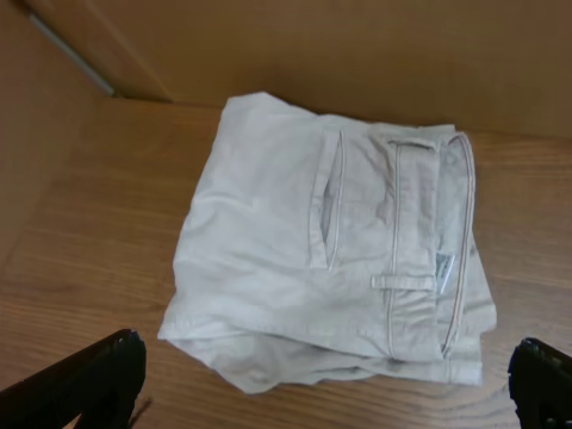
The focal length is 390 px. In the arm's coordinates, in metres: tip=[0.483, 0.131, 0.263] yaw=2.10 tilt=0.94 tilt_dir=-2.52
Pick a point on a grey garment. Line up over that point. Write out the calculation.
Grey garment: pixel (333, 204)
Spot straight below the gripper: (364, 396)
Error right in the picture ≈ -0.023 m
Error up in the picture ≈ 0.167 m
Picture right, in the arm's axes = (cos(yaw), sin(yaw)) = (cos(2.10), sin(2.10)) = (-0.505, 0.863)
Picture up, in the arm's axes = (-sin(yaw), cos(yaw)) = (-0.863, -0.505)
Move = error right * picture right + error up * picture up = -0.023 * (-0.505, 0.863) + 0.167 * (-0.863, -0.505) = (-0.133, -0.104) m
New position = tip + move = (0.483, 0.131) + (-0.133, -0.104) = (0.350, 0.027) m
Distance to move = sqrt((-0.133)^2 + (-0.104)^2) = 0.169 m
Lined up already (within 0.02 m)? 0.169 >= 0.02, so no
